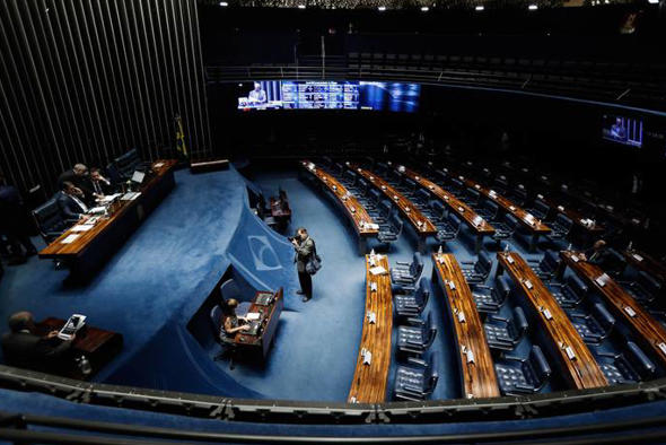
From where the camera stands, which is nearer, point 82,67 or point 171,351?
point 171,351

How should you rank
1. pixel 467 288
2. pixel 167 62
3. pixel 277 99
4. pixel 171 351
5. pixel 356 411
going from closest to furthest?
1. pixel 356 411
2. pixel 171 351
3. pixel 467 288
4. pixel 167 62
5. pixel 277 99

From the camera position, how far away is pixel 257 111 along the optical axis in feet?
50.1

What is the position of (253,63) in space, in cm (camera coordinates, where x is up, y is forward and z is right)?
(623, 1462, -312)

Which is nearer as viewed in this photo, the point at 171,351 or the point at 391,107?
the point at 171,351

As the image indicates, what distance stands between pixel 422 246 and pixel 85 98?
9.47 metres

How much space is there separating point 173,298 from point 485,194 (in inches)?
345

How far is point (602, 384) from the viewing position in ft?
15.1

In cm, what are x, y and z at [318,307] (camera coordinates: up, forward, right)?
(-170, 743, -28)

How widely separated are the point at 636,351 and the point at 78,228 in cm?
873

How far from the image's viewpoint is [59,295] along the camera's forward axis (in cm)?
594

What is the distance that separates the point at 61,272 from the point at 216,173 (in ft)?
18.8

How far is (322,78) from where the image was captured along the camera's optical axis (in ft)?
45.8

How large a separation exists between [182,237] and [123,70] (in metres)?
5.97

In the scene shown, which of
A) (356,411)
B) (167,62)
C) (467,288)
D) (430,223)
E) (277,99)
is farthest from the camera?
(277,99)

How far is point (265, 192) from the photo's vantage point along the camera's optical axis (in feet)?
44.8

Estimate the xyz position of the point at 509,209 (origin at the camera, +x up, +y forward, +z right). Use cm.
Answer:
(34, 980, 468)

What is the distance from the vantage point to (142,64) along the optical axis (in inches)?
425

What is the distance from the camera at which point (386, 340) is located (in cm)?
547

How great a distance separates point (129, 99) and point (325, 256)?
24.1 ft

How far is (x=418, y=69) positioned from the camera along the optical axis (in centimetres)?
1463

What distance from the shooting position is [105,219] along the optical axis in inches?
269

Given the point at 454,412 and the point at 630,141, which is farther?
the point at 630,141
